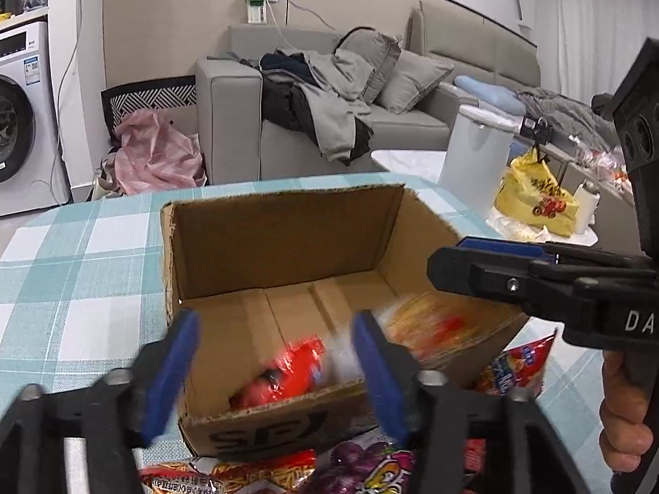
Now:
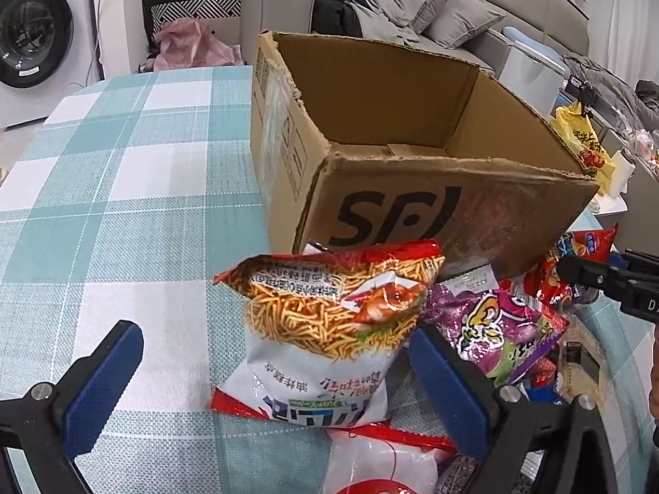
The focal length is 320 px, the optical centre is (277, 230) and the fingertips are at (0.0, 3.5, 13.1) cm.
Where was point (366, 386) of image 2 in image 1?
out of view
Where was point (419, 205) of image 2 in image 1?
[285, 426]
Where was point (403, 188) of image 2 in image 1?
[262, 424]
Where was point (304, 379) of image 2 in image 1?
out of view
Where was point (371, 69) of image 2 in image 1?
[282, 219]
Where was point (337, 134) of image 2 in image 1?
[257, 282]
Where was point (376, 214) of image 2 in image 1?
[245, 436]
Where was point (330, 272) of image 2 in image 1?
[213, 478]
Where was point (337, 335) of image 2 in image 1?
out of view
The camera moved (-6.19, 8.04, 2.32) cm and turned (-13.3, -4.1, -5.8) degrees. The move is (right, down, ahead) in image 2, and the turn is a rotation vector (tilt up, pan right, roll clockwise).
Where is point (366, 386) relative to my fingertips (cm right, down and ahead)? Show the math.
Match in image 1: out of view, so can't triangulate
Depth by eye ≈ 13.2 cm
Right of the camera ≈ 4.2 cm
Down from the camera ≈ 7.2 cm
From the fingertips = (right, down, depth) − fingertips = (4.2, 7.2, 13.2) − (0.0, 3.5, 13.1) = (4.2, 3.7, 0.1) cm
If I closed now, would that point be between the fingertips? no
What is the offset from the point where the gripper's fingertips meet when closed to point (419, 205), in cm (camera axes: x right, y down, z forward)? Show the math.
Match in image 1: (285, 426)
Lens distortion: too large to triangulate
Depth by eye ≈ 14.9 cm
Right of the camera ≈ 7.1 cm
Down from the camera ≈ -1.3 cm
From the fingertips = (right, down, depth) − fingertips = (7.1, -1.3, 14.9) − (0.0, 3.5, 13.1) = (7.1, -4.8, 1.8) cm
If I closed now, would that point be between the fingertips? no
